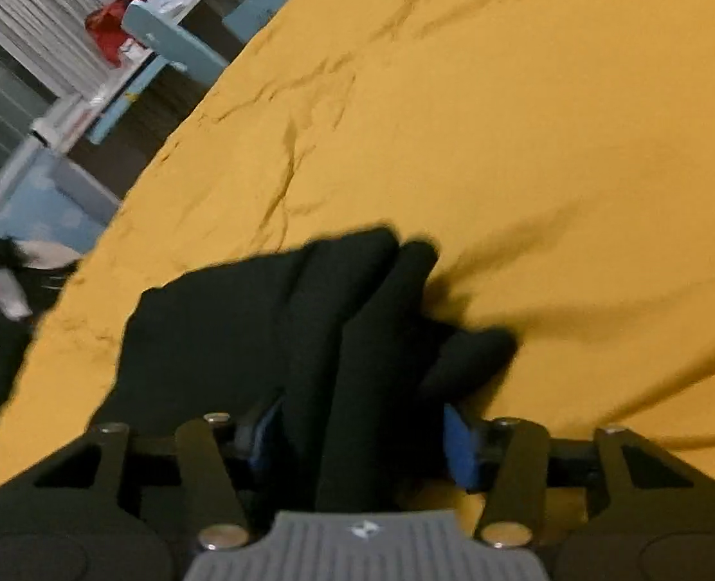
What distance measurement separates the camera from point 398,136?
11.30 inches

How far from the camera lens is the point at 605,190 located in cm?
16.3

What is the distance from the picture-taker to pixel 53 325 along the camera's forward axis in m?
0.530

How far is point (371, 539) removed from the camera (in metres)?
0.061

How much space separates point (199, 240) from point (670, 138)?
34.2 cm

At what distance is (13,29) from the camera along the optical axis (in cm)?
169.9

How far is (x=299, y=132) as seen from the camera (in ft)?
1.280

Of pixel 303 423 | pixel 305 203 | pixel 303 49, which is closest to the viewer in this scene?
pixel 303 423

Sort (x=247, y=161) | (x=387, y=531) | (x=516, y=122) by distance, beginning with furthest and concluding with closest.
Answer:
1. (x=247, y=161)
2. (x=516, y=122)
3. (x=387, y=531)

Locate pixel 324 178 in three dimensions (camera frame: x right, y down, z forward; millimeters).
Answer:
(-22, -74, 313)

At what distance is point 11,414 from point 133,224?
292 mm

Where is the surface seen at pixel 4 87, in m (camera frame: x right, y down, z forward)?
(-1.969, -1.118, 1.969)

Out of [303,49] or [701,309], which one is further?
[303,49]

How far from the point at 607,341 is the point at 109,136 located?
2334 millimetres

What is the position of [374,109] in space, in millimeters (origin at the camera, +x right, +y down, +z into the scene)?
(12, -130, 330)

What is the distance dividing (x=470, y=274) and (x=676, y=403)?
0.099 meters

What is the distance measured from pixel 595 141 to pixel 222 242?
26.8cm

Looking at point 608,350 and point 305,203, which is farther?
point 305,203

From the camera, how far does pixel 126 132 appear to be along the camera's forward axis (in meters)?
2.134

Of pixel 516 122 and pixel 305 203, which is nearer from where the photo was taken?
pixel 516 122

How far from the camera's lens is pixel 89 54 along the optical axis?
2.015 metres

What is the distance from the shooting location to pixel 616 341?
13.5 cm

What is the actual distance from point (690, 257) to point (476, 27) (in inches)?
10.47
